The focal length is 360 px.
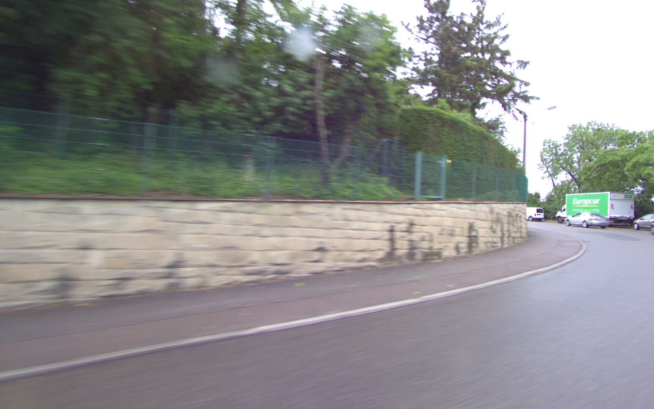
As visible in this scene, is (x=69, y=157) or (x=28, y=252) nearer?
(x=28, y=252)

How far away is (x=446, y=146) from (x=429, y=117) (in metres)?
1.16

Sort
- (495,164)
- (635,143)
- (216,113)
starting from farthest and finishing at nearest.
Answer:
(635,143) → (495,164) → (216,113)

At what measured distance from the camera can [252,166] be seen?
8.99m

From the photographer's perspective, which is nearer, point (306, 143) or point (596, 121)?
point (306, 143)

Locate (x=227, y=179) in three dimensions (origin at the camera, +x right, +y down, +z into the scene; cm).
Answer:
(-210, -51, 769)

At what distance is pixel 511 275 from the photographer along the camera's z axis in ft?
26.7

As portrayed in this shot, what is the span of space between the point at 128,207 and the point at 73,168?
4.20 feet

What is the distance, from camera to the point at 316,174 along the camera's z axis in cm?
950

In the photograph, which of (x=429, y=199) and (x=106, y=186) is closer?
(x=106, y=186)

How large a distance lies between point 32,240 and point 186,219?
2.22m

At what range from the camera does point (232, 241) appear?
7.01m

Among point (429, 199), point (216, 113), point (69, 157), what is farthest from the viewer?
point (429, 199)

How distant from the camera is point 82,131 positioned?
25.4 feet

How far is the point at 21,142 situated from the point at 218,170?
159 inches

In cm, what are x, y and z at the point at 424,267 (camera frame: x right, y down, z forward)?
(239, 148, 881)

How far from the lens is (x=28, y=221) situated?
555 cm

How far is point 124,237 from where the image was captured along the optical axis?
619cm

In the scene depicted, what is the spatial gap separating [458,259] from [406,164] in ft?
11.0

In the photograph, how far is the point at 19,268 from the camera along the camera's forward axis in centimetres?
542

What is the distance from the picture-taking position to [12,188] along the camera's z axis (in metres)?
5.78

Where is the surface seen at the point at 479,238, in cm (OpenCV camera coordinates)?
(530, 114, 1250)

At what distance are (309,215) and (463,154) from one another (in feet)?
24.2
